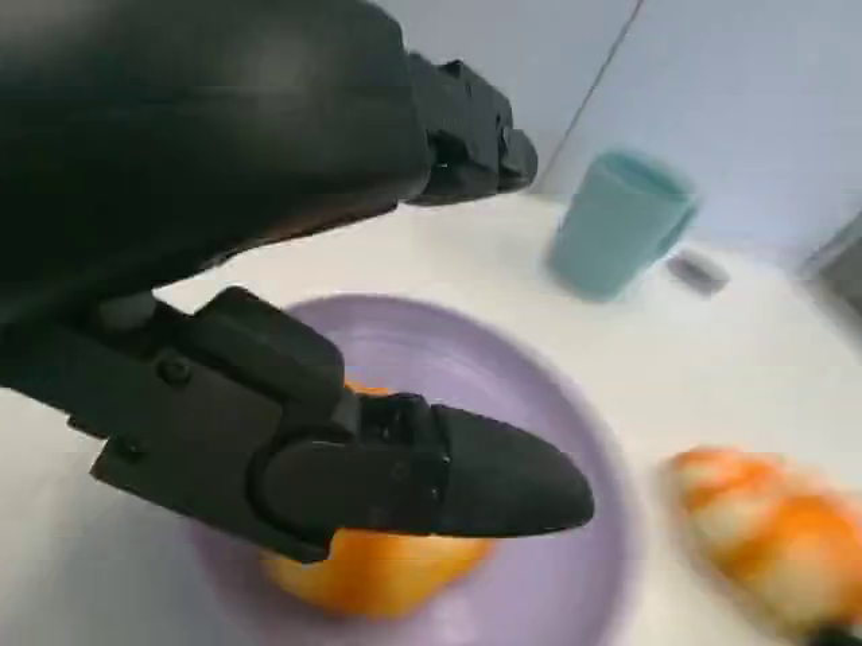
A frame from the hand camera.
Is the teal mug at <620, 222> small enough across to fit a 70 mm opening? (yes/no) no
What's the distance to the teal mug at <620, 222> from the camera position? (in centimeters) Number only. 35.9
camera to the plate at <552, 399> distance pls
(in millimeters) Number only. 280
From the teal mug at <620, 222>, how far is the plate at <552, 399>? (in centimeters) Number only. 14.8
